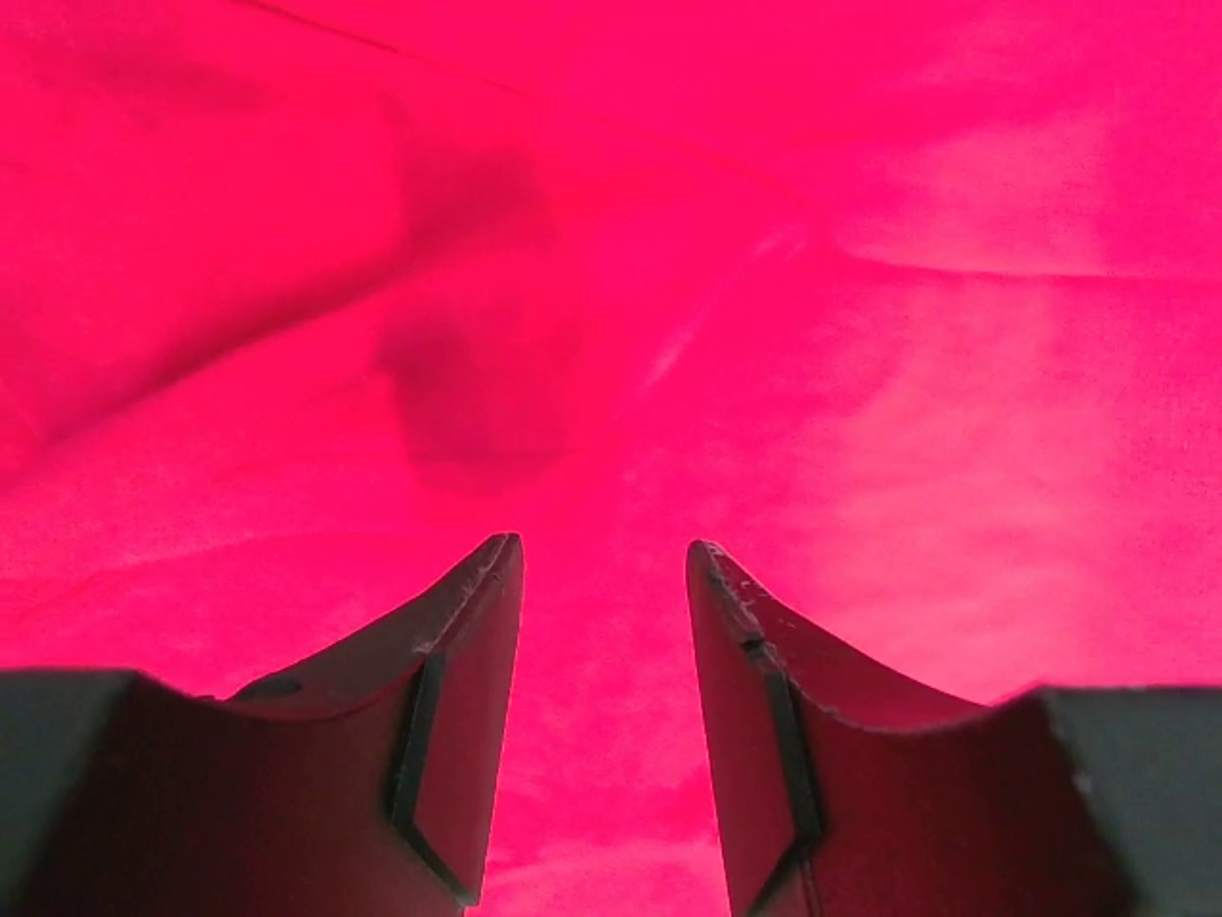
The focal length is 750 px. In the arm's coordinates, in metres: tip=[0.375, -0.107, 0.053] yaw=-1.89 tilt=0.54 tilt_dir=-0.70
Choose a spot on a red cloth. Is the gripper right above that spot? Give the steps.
Red cloth: pixel (833, 287)
Where the gripper would land: (570, 485)
Gap right in the image ~ 0.064 m
Gap up in the image ~ 0.048 m
Image right, in the arm's axes = (cos(yaw), sin(yaw)) = (cos(-1.89), sin(-1.89)) = (-0.314, -0.949)
Image up, in the arm's axes = (-sin(yaw), cos(yaw)) = (0.949, -0.314)
Move = gap right * image right + gap up * image up = 0.064 * (-0.314, -0.949) + 0.048 * (0.949, -0.314) = (0.025, -0.076) m
Target = tip + move = (0.375, -0.107) + (0.025, -0.076) = (0.400, -0.183) m
Length of the move = sqrt(0.025**2 + (-0.076)**2) = 0.080 m
Lined up (within 0.02 m)? 0.080 >= 0.02, so no
